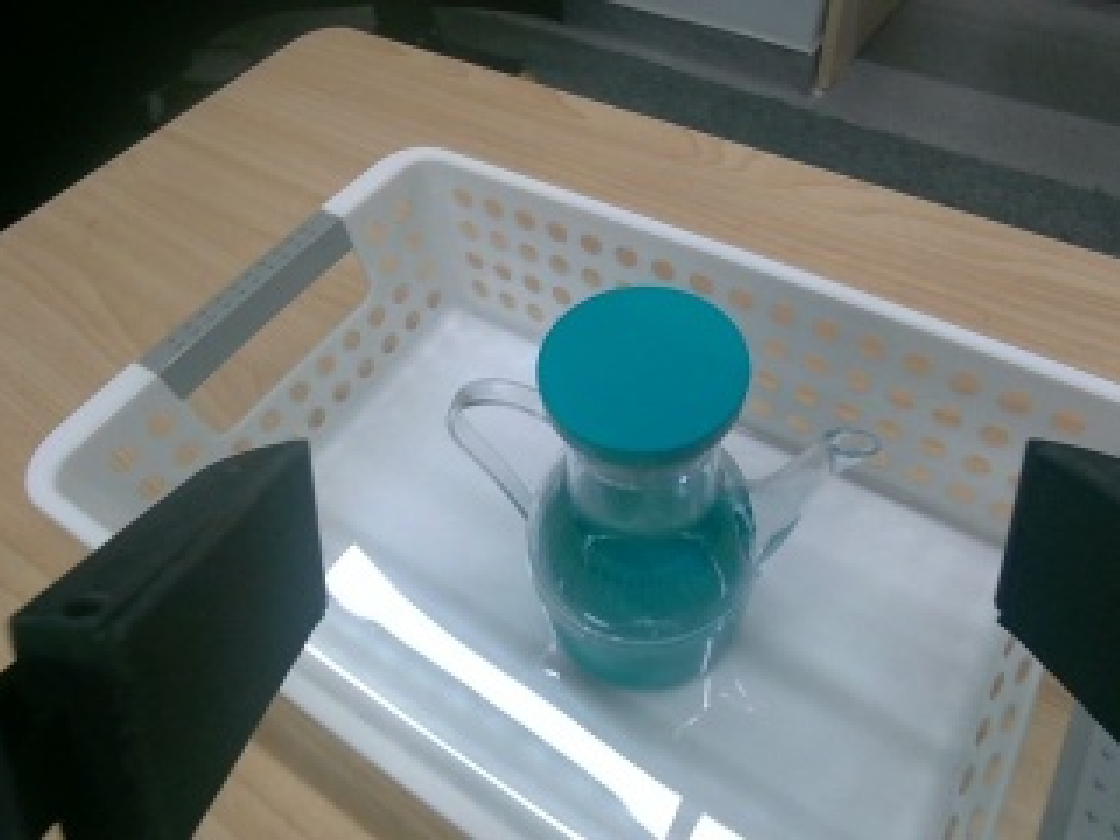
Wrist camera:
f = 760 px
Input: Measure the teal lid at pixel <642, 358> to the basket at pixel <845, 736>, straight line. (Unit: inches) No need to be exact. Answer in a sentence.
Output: The actual distance between the teal lid at pixel <642, 358> and the basket at pixel <845, 736> is close to 5 in.
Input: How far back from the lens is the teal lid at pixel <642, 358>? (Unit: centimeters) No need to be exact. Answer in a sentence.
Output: The distance from the camera to the teal lid at pixel <642, 358> is 16 cm.
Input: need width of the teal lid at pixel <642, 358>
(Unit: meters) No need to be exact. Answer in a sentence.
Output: The teal lid at pixel <642, 358> is roughly 0.04 m across.
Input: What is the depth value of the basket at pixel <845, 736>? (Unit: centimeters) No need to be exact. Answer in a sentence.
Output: Relative to the camera, the basket at pixel <845, 736> sits at a depth of 22 cm.
